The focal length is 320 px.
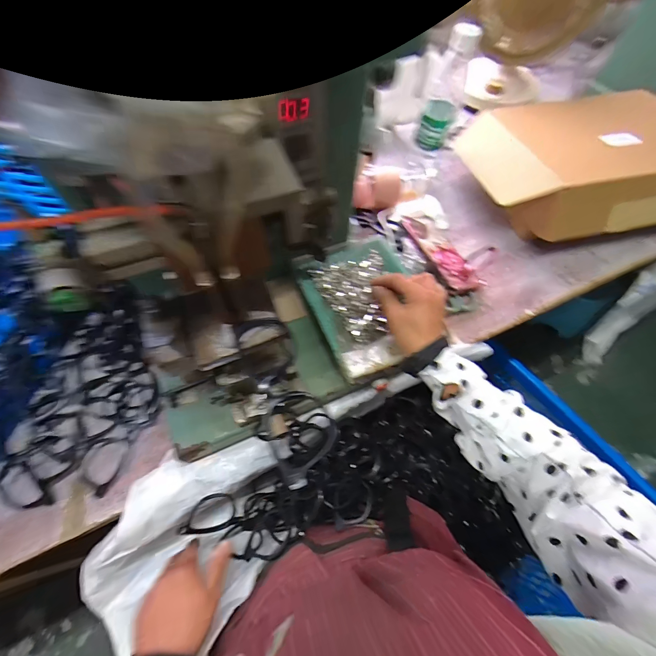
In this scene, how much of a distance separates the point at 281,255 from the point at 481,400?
30.4cm

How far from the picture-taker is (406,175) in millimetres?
646

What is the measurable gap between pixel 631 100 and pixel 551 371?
3.022 ft

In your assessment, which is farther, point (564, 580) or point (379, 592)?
point (564, 580)

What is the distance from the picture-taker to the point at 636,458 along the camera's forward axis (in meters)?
1.08

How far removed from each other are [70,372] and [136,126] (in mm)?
419

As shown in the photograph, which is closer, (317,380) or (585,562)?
(585,562)

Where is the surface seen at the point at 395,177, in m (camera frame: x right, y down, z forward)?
(0.113, -0.254, 0.530)

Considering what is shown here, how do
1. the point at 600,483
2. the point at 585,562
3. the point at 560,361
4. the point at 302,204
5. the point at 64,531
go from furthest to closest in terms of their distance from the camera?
the point at 560,361, the point at 64,531, the point at 600,483, the point at 585,562, the point at 302,204

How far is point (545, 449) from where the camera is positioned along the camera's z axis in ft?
0.95

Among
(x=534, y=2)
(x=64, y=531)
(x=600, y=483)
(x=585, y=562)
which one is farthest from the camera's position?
(x=534, y=2)

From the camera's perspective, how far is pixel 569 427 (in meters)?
0.80

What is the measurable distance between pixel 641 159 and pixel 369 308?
84.2 centimetres

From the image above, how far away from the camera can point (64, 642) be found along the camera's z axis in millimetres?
865

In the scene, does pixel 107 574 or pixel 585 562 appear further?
pixel 107 574

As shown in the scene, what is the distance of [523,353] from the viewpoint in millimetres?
1296

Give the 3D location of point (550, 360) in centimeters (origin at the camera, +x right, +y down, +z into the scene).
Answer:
(89.2, 13.1, 126.6)

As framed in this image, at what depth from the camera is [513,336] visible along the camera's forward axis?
1.30 m

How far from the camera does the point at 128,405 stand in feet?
1.36

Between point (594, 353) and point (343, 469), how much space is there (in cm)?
76.3

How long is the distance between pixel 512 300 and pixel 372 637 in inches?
19.41

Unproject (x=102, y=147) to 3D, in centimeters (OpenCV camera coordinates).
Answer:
(-7.6, -6.0, 10.6)

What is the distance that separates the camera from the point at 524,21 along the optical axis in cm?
70.6
